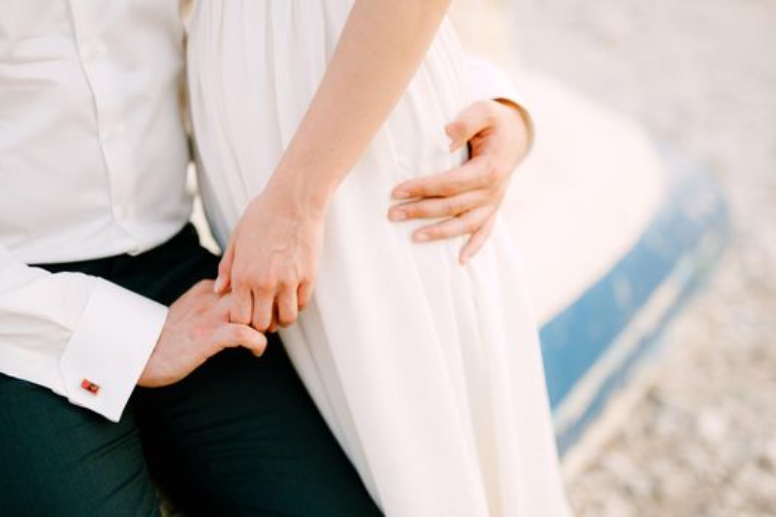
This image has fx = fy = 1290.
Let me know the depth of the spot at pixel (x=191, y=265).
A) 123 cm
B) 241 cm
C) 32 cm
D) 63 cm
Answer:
A)
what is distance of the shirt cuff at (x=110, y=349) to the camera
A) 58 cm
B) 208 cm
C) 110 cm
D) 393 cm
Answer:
C)
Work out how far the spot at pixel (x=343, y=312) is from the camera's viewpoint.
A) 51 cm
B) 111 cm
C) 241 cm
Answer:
B)
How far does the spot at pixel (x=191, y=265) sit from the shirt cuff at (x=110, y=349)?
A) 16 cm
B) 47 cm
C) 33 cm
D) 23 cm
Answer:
A)
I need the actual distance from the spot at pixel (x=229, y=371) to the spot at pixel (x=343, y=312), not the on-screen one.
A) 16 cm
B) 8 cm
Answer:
A)
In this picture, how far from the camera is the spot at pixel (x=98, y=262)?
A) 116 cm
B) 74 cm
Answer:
A)
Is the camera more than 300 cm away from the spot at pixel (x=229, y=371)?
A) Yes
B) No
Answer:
B)
